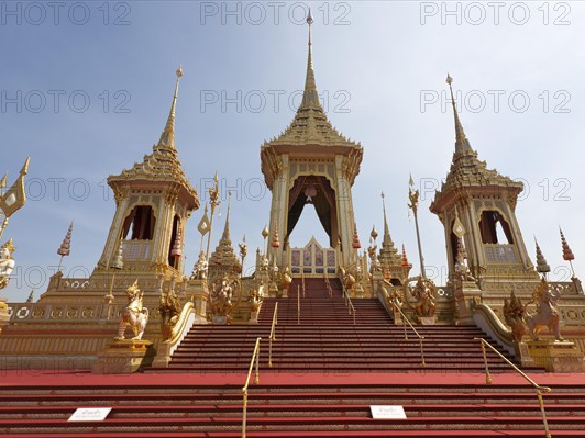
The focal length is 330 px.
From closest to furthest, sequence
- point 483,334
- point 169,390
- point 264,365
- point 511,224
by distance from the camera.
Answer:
point 169,390
point 264,365
point 483,334
point 511,224

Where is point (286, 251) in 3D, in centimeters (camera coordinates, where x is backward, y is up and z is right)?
(-2542, -250, -42)

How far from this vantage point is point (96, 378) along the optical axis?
25.7 ft

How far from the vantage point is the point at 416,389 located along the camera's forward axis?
241 inches

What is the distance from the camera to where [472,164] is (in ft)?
103

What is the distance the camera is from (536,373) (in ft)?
27.2

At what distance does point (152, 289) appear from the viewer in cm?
2306

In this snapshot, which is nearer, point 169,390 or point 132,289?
point 169,390

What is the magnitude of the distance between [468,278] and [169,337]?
12189mm

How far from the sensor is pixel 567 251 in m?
22.4

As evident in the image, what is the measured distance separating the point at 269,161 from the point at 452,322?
20.0m

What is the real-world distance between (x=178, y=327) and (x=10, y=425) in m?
4.89

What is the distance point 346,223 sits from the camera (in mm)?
26602

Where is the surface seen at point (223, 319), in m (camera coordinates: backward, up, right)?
(-13.09, -3.92, -2.65)

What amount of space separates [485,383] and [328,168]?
23891 millimetres

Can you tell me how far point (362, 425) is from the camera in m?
5.00

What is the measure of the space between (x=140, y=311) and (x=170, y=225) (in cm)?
1904

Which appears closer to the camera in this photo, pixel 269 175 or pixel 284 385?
pixel 284 385

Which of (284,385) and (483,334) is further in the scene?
(483,334)

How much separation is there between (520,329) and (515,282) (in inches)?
721

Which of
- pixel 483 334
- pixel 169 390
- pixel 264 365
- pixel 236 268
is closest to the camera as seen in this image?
pixel 169 390

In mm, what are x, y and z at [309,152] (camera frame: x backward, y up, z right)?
(-28958, 5845, 1521)

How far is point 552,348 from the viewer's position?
868 centimetres
